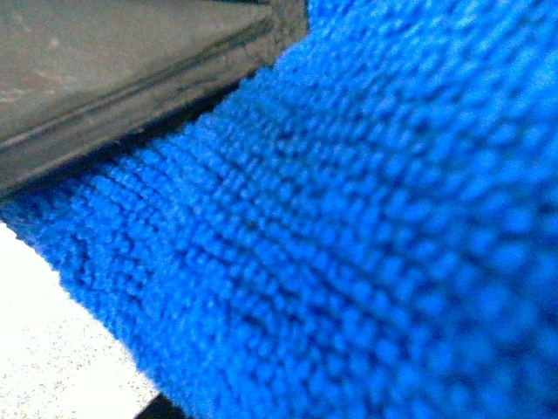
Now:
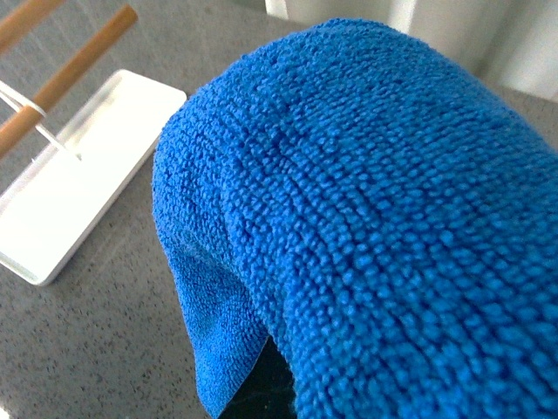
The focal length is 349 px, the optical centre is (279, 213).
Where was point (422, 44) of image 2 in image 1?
out of view
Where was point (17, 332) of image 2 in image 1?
out of view
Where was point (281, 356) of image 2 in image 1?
on the gripper
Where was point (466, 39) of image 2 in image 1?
out of view
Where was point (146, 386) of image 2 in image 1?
out of view
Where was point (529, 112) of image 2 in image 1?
out of view
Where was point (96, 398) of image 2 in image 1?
out of view
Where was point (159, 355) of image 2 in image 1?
out of view
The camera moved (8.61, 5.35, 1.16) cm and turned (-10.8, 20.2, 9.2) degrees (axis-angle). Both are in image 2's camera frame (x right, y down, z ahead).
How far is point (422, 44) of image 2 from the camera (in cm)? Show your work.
In image 1: out of view, so can't triangulate
Estimated depth: about 7.9 cm
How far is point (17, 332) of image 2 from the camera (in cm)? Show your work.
In image 1: out of view, so can't triangulate
Estimated depth: about 29.9 cm
